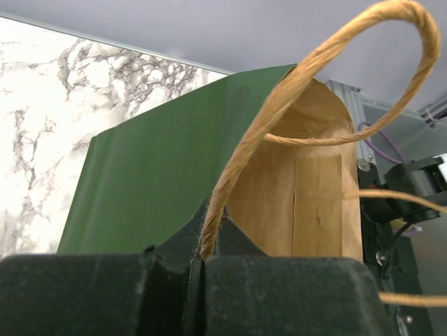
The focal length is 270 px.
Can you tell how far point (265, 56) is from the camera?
around 22.3 inches
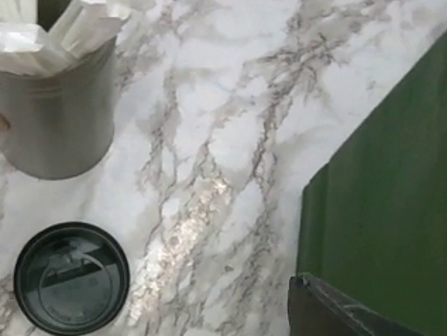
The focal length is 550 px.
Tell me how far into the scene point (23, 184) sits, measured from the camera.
around 18.3 inches
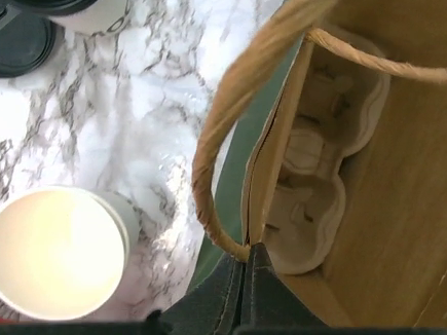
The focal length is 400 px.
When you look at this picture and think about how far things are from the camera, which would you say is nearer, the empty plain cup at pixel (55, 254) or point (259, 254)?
point (259, 254)
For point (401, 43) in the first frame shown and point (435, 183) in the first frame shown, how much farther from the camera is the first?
around 6.1 inches
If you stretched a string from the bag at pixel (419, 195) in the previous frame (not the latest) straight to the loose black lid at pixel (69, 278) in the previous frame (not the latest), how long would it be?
around 10.7 inches
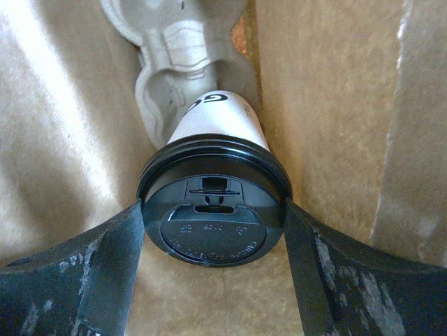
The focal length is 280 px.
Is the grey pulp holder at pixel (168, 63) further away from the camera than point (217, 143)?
yes
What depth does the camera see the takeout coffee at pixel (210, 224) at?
around 5.3 inches
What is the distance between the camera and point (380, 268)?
around 2.2 inches
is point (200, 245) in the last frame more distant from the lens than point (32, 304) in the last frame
yes
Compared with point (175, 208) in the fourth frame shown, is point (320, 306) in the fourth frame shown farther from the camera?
no
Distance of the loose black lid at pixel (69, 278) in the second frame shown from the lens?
around 17.0 inches
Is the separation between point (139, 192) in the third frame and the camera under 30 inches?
yes
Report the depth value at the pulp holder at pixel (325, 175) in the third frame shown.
around 14.2 inches
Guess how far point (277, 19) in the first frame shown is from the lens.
around 19.5 inches
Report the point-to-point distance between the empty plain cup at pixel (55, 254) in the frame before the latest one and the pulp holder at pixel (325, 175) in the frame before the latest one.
around 9.0 inches
